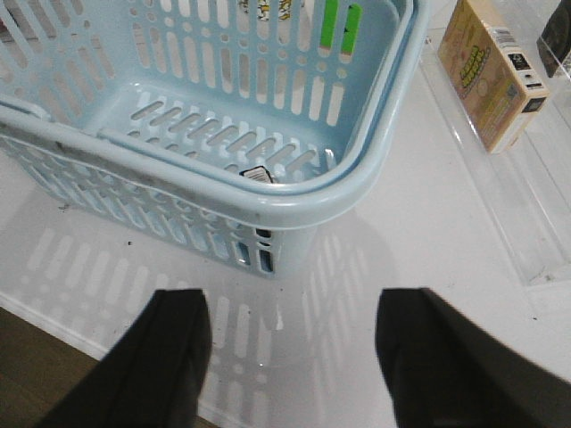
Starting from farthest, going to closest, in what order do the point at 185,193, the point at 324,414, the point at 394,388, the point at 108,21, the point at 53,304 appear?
the point at 108,21
the point at 53,304
the point at 324,414
the point at 185,193
the point at 394,388

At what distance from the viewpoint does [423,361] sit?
0.279 feet

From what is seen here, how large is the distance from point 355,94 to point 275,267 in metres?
0.167

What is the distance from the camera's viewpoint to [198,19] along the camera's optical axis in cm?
40.0

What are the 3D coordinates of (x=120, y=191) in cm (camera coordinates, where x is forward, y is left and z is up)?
(31.5, 11.6, 0.9)

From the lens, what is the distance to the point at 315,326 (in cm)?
36.6

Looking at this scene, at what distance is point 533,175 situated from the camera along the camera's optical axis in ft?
1.486

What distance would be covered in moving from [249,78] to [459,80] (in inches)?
9.29

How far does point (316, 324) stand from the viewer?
0.367 meters

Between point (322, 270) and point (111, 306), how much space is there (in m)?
0.182

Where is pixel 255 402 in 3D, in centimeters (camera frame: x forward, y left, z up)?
(33.6, 2.1, -15.1)

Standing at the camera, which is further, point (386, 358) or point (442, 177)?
point (442, 177)

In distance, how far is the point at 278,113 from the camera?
1.482 feet

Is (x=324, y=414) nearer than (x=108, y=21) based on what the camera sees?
Yes

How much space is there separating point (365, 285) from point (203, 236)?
149 millimetres

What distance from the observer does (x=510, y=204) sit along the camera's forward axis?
1.422 feet

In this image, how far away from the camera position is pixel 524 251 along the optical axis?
0.407 metres

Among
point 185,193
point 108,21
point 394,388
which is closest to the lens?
point 394,388

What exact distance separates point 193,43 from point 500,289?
0.365m

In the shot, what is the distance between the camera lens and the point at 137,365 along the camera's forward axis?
0.274ft

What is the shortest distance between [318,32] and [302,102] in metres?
0.098

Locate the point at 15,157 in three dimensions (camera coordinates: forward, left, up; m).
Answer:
(0.338, 0.204, 0.035)

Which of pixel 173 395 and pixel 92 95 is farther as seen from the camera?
pixel 92 95
